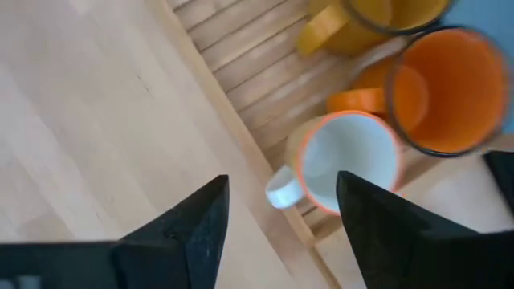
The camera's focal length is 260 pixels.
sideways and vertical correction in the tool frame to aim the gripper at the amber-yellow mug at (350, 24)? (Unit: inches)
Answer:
2.7 inches to the right, 2.9 inches up
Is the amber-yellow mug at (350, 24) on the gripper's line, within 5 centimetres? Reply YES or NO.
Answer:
NO
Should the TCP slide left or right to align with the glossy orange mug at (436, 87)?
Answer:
right
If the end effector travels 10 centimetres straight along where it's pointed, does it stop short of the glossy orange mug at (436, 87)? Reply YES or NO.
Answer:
YES
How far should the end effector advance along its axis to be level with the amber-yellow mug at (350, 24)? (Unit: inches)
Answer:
5.8 inches
